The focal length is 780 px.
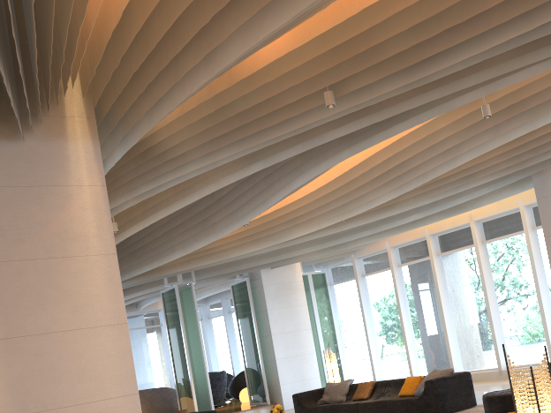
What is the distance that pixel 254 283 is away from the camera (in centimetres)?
1968

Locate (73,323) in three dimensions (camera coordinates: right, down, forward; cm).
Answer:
(-170, 99, 666)

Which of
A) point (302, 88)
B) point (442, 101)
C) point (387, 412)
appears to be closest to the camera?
point (302, 88)

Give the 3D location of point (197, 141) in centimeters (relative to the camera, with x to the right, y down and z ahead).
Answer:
(-81, -67, 838)

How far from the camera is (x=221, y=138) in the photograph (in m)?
8.26

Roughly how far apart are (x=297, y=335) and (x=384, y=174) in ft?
28.0

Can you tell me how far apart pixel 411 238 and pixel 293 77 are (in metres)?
11.8

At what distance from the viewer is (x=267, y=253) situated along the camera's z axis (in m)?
17.9

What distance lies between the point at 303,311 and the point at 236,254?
4.38 m

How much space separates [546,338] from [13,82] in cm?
1222

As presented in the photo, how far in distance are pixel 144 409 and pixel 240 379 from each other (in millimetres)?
3688

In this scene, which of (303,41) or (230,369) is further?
(230,369)

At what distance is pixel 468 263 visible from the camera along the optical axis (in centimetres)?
1737

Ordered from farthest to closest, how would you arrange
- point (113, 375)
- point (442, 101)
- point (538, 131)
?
point (538, 131) > point (442, 101) > point (113, 375)

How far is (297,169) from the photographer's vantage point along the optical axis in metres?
10.2

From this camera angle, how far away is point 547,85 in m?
8.65

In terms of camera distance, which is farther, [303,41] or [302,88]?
[302,88]

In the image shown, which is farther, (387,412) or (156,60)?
(387,412)

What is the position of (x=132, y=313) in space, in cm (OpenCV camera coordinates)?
(-464, 348, 2546)

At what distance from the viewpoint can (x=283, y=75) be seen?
24.1 ft

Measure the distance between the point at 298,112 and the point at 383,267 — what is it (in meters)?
12.6

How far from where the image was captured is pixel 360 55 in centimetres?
691

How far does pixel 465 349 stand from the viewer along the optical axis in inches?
688
